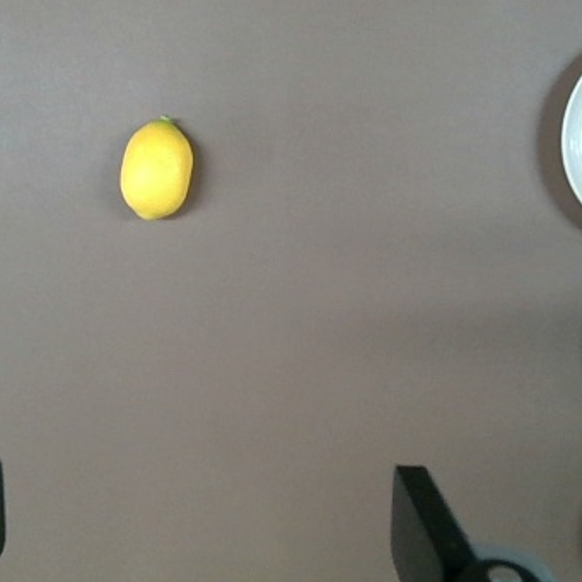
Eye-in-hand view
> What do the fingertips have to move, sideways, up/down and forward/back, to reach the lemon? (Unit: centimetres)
Left: 6.2 centimetres, up: 10.0 centimetres, forward: 41.9 centimetres.
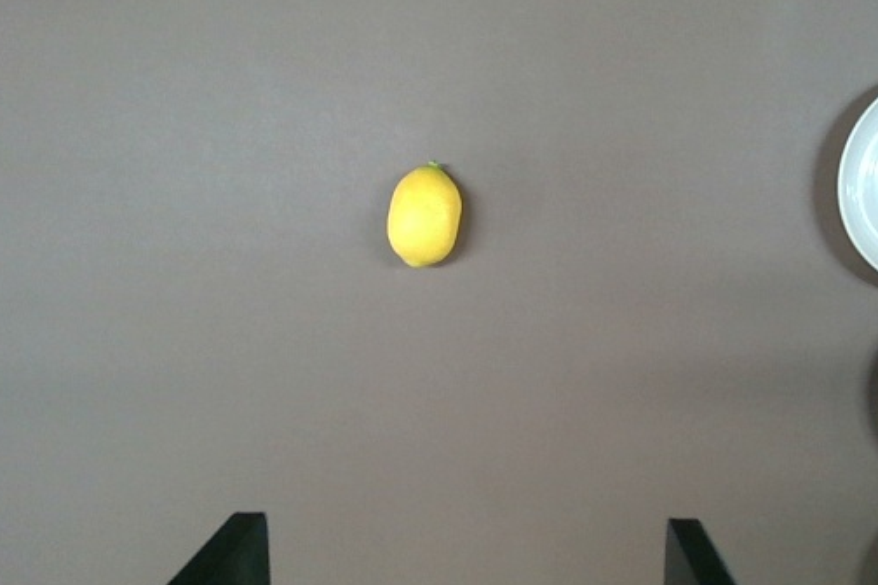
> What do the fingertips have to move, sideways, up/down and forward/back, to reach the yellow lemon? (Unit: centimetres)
Left: 6.2 centimetres, up: 10.2 centimetres, forward: 42.0 centimetres.
